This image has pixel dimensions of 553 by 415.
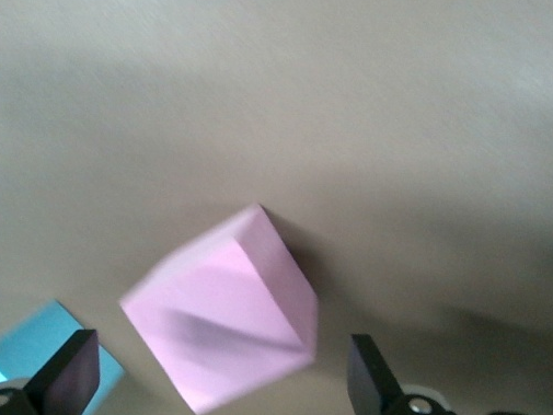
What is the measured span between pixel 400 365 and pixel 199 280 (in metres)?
0.127

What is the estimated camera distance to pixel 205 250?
18.9 centimetres

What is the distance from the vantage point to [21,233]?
0.246 meters

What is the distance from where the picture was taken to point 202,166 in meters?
0.222

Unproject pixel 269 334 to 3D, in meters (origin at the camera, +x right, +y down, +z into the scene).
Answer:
(-0.003, 0.051, 0.173)

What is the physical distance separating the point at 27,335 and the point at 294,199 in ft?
0.526

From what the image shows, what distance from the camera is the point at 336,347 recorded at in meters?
0.235

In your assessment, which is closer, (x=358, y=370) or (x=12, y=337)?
(x=358, y=370)

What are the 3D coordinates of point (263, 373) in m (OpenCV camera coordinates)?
(-0.006, 0.069, 0.177)

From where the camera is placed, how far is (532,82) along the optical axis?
193mm

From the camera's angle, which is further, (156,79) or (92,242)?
(92,242)

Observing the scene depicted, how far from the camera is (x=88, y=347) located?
0.139 m

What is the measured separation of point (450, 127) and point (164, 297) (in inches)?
5.93

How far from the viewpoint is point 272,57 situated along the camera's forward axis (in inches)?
8.07

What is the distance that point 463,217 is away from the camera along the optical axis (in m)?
0.211

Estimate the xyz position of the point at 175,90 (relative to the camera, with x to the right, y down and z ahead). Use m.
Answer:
(-0.052, -0.061, 0.215)

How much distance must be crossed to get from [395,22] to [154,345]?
0.180 meters

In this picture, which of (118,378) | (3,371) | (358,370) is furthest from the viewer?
(118,378)

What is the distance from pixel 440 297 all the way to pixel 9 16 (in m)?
0.272

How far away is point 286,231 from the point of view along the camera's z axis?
22.4 centimetres

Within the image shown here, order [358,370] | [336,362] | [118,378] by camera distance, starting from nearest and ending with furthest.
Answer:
[358,370] < [336,362] < [118,378]

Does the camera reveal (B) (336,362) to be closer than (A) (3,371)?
No

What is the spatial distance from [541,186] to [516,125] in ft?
0.103
